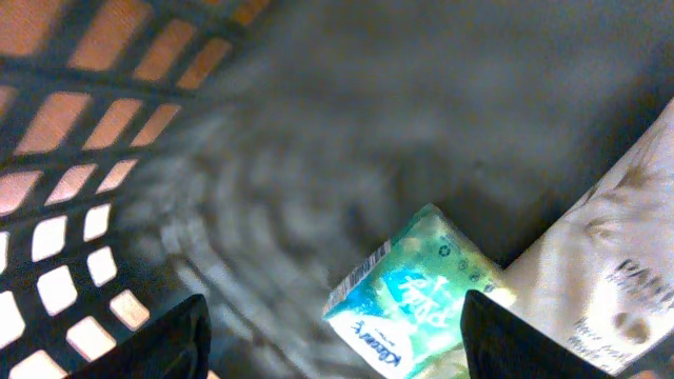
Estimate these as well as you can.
<question>Is point [257, 216] less than 0.44 m out from the lens? (Y/N)</question>
<answer>Y</answer>
<question>Report the depth value at point [157, 213].</question>
<answer>~0.194 m</answer>
<question>Compute the depth of point [495, 260] in camera coordinates.</question>
<answer>~0.169 m</answer>
<question>Tell me how far into the scene point [178, 51] sits, measured from the camera.</question>
<answer>~0.132 m</answer>
<question>Does point [632, 112] sit beyond the 0.3 m mark from the camera? (Y/N)</question>
<answer>N</answer>
<question>What is the distance between point [257, 216] and point [178, 51], measured point to point?</question>
<answer>~0.089 m</answer>
<question>please estimate depth for point [209, 255]</question>
<answer>~0.197 m</answer>
<question>Estimate the camera's range to point [105, 88].</question>
<answer>~0.123 m</answer>
